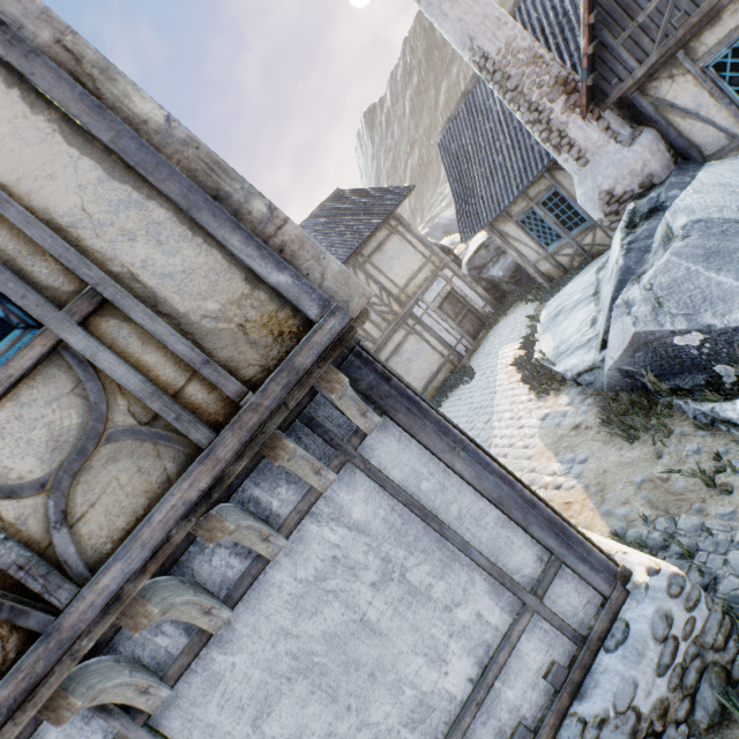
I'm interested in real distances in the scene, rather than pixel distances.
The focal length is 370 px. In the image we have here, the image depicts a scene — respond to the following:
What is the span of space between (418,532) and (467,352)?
12260 millimetres

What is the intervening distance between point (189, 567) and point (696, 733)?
3.75 meters

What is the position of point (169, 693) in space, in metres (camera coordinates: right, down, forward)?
(-1.18, 1.90, 2.17)

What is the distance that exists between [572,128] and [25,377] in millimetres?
9018

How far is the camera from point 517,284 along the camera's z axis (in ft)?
47.0

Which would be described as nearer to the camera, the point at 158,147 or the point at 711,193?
the point at 158,147

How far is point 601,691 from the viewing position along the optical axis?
2.64 m

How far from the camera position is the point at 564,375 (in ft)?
23.9

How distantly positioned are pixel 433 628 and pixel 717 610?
7.43ft

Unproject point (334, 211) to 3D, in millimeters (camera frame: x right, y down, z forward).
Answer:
(-1514, -6775, 15883)

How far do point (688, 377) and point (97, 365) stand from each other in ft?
20.4

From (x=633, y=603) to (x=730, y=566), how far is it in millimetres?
1360

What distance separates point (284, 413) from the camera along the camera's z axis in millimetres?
2070

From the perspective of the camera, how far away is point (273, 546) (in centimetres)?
237

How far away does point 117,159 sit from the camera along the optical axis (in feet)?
6.31

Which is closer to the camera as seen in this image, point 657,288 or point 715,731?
point 715,731

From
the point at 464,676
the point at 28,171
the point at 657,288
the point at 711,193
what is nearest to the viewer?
the point at 28,171

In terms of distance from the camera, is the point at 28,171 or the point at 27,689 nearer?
the point at 27,689

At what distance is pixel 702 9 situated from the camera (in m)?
5.32

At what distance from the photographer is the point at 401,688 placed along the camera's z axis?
2.50 metres

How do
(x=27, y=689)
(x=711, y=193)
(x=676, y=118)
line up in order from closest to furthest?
(x=27, y=689)
(x=711, y=193)
(x=676, y=118)

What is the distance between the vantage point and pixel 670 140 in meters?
6.80

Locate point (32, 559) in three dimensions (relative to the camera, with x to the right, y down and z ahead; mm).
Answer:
(-1495, 844, 1642)
